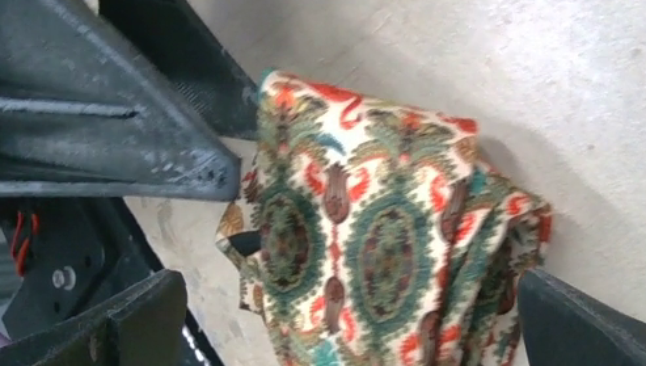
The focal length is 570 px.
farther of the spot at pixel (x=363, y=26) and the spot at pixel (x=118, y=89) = spot at pixel (x=363, y=26)
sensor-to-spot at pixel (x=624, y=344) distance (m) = 0.088
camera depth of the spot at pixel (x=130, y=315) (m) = 0.113
